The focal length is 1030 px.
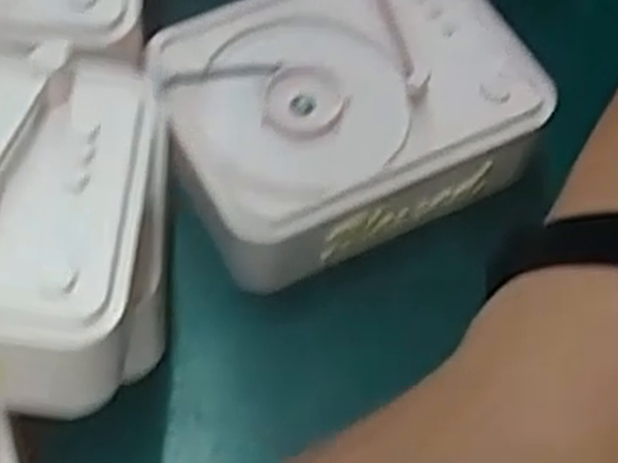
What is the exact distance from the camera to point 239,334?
36.1 cm

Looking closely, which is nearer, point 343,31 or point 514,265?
point 514,265

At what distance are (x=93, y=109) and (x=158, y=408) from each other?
0.108 m

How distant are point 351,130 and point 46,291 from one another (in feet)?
0.454

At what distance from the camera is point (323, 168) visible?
0.353 meters

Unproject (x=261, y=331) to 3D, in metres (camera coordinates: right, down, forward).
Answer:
(-0.017, 0.035, 0.364)

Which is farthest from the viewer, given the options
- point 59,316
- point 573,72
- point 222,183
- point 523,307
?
point 573,72

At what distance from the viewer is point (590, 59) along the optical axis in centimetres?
44.6

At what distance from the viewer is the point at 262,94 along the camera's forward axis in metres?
0.362

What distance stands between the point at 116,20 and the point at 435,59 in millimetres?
116

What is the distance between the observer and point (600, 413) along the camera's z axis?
24.4 cm

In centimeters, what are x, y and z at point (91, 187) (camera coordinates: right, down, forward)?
(-6.0, -1.2, 28.1)

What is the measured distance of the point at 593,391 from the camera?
0.812ft

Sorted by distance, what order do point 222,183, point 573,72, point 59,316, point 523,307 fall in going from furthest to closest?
1. point 573,72
2. point 222,183
3. point 523,307
4. point 59,316

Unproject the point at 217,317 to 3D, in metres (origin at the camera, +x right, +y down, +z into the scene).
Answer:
(-0.032, 0.030, 0.359)

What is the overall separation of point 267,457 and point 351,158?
105 mm

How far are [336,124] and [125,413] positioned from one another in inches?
4.81

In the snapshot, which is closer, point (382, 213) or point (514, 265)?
point (514, 265)

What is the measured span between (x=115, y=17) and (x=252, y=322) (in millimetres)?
115

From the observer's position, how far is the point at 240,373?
357 mm

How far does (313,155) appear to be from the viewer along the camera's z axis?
35.7 cm

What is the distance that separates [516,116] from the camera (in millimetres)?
364

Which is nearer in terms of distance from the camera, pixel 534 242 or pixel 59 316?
pixel 59 316
